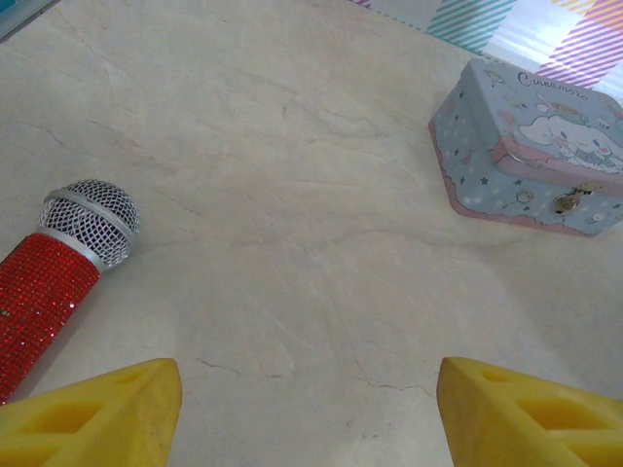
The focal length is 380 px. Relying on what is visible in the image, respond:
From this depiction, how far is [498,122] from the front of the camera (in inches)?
11.72

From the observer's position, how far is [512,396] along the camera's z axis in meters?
0.07

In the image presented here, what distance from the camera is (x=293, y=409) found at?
0.708 feet

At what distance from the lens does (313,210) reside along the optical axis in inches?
11.64

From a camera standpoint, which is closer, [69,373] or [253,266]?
[69,373]

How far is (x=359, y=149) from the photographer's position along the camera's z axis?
347 mm

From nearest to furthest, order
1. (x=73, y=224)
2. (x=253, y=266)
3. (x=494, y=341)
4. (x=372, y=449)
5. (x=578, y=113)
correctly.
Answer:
1. (x=73, y=224)
2. (x=372, y=449)
3. (x=253, y=266)
4. (x=494, y=341)
5. (x=578, y=113)

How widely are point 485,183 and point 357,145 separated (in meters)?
0.11

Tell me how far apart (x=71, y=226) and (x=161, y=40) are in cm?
24.3

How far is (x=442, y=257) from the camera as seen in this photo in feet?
1.01

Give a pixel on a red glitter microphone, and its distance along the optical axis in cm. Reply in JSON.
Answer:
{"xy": [58, 277], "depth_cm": 18.4}

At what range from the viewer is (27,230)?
0.746 ft

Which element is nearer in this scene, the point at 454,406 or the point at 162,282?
the point at 454,406

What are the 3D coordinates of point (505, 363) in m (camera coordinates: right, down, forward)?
(0.142, 0.092, 0.270)

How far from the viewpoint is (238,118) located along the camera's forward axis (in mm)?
327

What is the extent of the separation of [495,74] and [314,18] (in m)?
0.23

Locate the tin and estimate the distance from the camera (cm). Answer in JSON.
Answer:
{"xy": [535, 157], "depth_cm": 28.5}

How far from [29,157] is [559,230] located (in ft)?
1.45

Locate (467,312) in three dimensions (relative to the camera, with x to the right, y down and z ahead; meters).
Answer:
(0.121, 0.058, 0.284)
